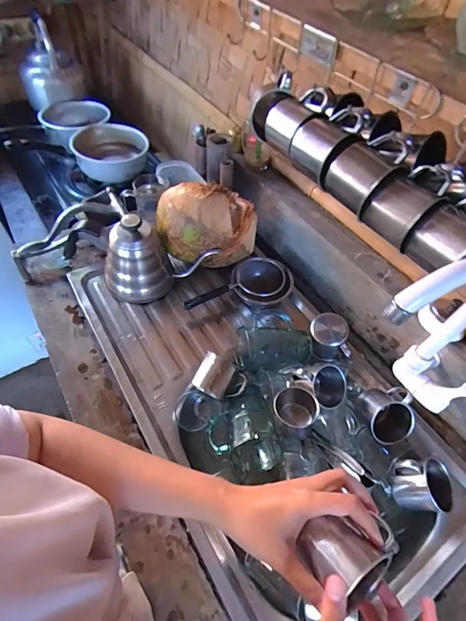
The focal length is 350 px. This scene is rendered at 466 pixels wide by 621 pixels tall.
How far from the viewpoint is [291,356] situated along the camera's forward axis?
0.615 m

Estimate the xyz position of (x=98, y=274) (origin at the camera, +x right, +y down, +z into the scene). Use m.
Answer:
(-0.282, -0.076, 0.735)

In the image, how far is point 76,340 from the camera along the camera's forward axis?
64.1 centimetres

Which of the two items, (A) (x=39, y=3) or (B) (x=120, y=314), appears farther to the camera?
(A) (x=39, y=3)

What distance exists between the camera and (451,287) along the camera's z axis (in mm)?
312

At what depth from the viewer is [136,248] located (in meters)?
0.625

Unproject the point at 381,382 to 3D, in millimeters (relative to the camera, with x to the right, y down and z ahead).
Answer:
(258, 126, 611)

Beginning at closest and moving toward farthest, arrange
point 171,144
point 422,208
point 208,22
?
point 422,208, point 208,22, point 171,144

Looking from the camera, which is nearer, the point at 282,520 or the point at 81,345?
the point at 282,520

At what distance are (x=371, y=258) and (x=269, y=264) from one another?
198mm

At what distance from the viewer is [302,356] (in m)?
0.628

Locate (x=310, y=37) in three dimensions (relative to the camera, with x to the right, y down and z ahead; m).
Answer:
(0.099, -0.349, 0.447)

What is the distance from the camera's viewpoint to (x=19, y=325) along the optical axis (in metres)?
1.384

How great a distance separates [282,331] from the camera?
2.047ft

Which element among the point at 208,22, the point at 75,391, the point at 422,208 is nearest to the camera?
the point at 422,208

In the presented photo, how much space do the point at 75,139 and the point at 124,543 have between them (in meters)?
0.963

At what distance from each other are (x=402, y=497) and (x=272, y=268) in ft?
1.503

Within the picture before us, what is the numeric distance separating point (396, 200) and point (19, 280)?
124.7 cm

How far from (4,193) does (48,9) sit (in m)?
0.716

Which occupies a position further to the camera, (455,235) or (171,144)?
(171,144)

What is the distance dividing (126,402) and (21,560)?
403 millimetres

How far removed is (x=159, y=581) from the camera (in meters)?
0.430

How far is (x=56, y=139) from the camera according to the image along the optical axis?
1015mm
